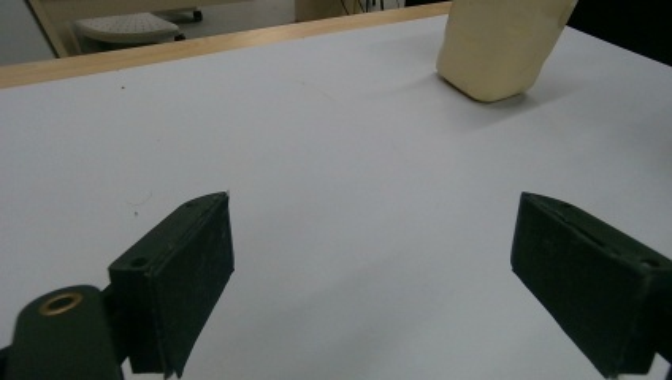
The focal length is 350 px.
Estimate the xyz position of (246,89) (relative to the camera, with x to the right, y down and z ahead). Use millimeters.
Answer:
(-84, -95, 323)

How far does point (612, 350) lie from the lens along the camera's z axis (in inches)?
2.56

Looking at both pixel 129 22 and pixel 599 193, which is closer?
pixel 599 193

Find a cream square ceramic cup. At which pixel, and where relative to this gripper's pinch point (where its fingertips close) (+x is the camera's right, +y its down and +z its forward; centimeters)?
(501, 43), offset (12.9, -13.1, 17.4)

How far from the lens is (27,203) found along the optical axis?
0.212 m

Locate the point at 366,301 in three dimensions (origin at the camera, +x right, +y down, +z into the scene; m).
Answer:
(0.016, 0.059, 0.181)

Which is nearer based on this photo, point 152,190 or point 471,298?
point 471,298

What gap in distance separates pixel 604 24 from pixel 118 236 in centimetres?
122.5

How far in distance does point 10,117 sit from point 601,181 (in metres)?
0.464

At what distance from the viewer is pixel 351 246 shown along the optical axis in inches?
8.09

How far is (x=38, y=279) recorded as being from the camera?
177 millimetres

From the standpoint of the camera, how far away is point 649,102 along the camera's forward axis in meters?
0.359

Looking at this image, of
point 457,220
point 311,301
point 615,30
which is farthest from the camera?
point 615,30

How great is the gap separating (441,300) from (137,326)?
157mm

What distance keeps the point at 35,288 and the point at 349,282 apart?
0.528ft

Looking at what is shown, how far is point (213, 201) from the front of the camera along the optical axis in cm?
9.0

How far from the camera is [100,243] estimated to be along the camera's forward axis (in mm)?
195

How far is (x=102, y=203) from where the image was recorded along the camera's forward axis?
216mm
